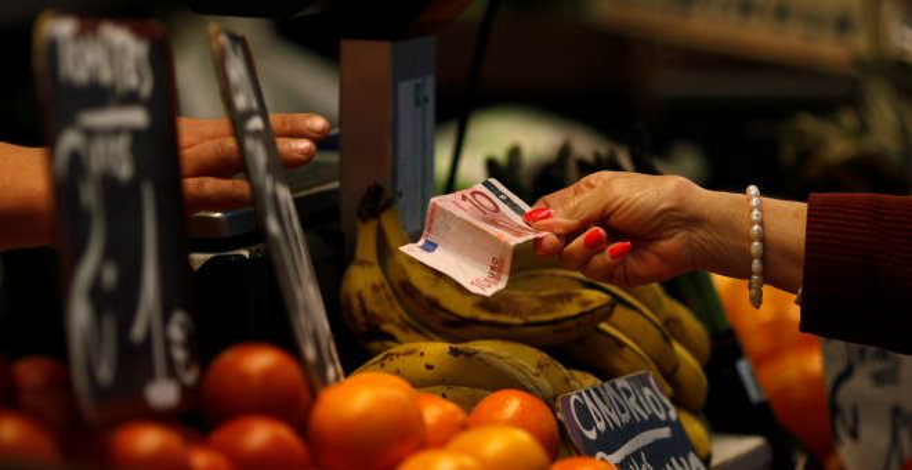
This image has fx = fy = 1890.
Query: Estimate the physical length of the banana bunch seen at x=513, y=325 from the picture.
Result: about 0.26 m
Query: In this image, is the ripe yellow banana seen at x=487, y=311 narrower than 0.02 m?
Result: no
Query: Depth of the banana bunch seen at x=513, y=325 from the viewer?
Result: about 1.30 m
